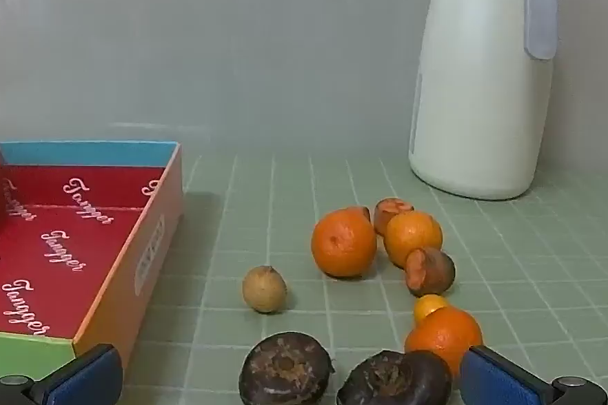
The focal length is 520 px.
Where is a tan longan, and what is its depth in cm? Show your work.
Pixel: (265, 288)
Endpoints: (240, 290), (287, 290)
Span in the image = 287 − 240 = 47 px
True span ≈ 2.6 cm
Depth = focal length × true span ÷ span in the image = 520 × 2.6 ÷ 47 = 28.8 cm
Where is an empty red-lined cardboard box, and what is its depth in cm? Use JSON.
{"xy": [4, 260], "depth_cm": 31.9}
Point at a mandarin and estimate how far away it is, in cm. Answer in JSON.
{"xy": [444, 337], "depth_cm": 23.0}
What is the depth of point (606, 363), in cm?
25.2
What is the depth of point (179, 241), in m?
0.366
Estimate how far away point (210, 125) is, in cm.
55.3
